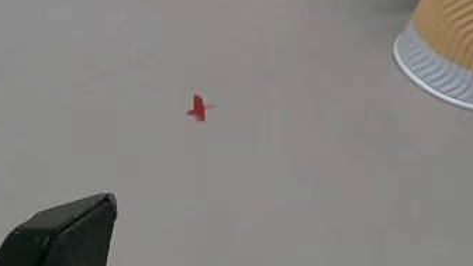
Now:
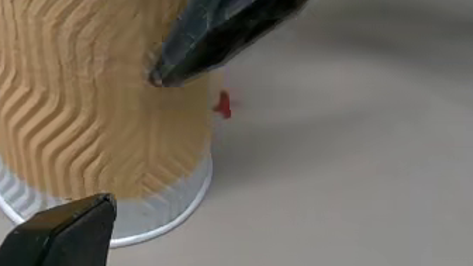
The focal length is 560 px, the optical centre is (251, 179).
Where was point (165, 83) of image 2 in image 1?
moved
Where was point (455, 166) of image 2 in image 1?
[428, 160]
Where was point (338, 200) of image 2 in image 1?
[314, 200]
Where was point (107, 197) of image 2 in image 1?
on the gripper
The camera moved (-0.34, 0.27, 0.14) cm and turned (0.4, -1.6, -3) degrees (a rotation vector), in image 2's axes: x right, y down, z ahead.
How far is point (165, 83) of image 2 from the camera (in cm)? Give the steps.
Match in image 1: it moved, so can't triangulate
Depth ≈ 14.6 cm
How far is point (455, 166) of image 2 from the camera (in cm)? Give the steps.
Match in image 1: (428, 160)
Lens distortion: small
Corrected for the turn = (428, 160) rotated by (-0.4, 1.6, 3) degrees = (446, 174)
Parallax in x = 446 - 455 = -9 px, too small to triangulate
Depth ≈ 22.9 cm
